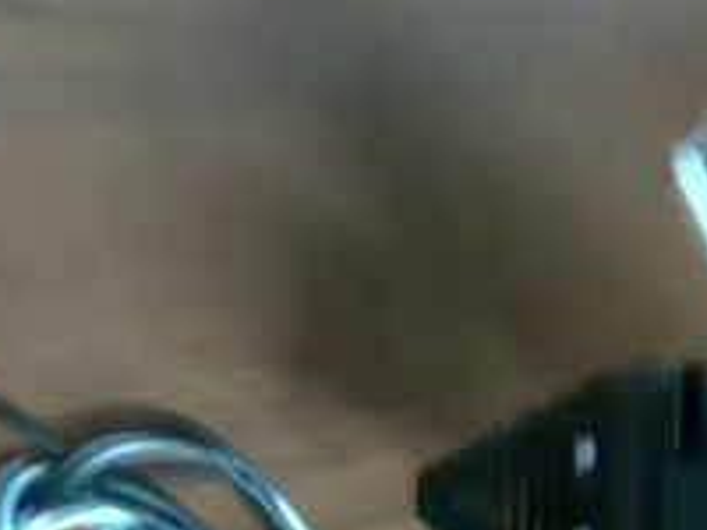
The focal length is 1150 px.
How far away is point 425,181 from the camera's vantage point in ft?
1.660

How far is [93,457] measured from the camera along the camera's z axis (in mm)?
360

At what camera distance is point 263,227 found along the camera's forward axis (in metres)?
0.445

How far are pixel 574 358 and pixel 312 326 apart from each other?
0.436ft

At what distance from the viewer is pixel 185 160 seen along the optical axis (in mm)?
439

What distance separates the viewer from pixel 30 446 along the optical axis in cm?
35.5

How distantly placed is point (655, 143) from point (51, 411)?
14.25 inches

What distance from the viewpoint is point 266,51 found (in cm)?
48.5

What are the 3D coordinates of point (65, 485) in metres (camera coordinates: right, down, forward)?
(-0.090, 0.069, 0.347)

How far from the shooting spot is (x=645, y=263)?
0.565 m

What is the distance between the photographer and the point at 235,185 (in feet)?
1.468

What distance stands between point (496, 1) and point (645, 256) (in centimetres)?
14.1

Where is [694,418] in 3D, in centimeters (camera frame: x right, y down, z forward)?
(7.2, 3.4, 25.8)

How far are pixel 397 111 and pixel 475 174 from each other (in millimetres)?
45

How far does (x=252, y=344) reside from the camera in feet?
1.380

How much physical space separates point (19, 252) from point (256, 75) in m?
0.139

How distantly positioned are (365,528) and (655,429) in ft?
0.587

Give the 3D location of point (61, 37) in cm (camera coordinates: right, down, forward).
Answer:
(-10.9, -8.5, 42.9)
